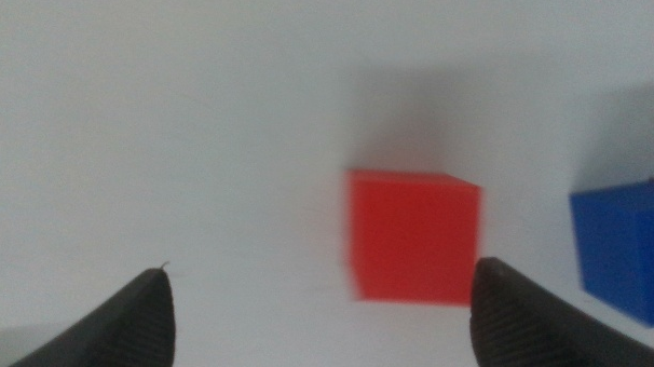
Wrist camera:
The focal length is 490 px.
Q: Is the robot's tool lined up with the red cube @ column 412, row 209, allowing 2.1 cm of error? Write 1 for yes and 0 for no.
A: 0
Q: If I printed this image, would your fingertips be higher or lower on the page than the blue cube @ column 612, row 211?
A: lower
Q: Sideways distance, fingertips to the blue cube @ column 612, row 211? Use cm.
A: right by 13.2 cm
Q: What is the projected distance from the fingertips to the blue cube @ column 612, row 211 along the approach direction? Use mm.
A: approximately 97 mm
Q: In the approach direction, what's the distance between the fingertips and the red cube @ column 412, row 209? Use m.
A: approximately 0.082 m
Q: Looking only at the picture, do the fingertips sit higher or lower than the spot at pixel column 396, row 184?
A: lower
